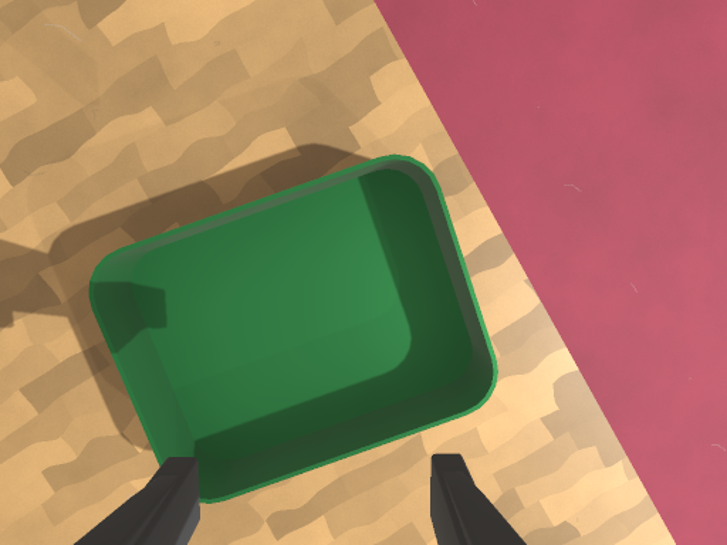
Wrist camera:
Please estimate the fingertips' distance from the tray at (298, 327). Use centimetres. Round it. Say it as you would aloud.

Twelve centimetres

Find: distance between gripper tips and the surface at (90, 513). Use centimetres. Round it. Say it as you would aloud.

Nineteen centimetres

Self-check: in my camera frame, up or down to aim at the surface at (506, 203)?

Up

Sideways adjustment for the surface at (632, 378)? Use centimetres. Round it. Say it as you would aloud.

Right: sixteen centimetres

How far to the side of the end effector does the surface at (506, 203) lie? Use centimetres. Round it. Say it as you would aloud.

Right: nine centimetres

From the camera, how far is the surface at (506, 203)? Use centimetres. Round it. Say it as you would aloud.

Twenty-three centimetres

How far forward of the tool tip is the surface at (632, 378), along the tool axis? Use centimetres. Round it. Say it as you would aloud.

Twelve centimetres

